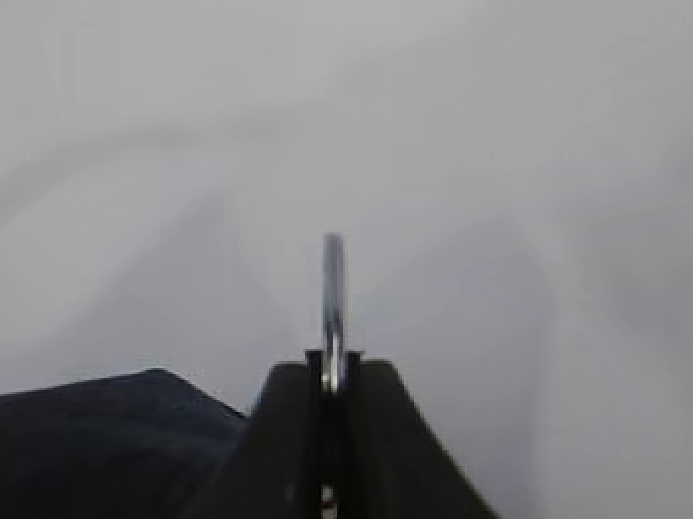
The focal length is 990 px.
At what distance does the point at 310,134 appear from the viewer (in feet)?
1.22

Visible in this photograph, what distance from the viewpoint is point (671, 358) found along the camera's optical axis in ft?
1.01

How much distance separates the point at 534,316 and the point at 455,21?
126 millimetres

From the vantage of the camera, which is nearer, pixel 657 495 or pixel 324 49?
pixel 657 495

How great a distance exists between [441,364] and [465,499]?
0.24 metres

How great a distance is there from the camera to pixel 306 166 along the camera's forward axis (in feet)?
1.20

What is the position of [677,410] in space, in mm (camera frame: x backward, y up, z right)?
(-301, -45, 99)

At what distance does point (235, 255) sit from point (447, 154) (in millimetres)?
85

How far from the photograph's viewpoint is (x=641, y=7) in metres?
0.36

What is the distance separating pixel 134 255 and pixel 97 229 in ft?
0.07

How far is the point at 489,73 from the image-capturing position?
366 mm

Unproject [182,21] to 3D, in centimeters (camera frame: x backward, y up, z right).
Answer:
(-41.2, 10.0, -6.9)

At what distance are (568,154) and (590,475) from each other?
11.0cm

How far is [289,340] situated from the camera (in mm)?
337

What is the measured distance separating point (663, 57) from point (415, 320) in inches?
5.14

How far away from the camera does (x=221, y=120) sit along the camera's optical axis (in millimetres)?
385

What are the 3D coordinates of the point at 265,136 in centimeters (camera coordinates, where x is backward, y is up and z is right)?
(-37.7, 4.7, -3.1)

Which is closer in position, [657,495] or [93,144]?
[657,495]

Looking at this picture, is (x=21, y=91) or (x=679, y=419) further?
(x=21, y=91)

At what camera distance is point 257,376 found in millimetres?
334

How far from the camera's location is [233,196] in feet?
1.21
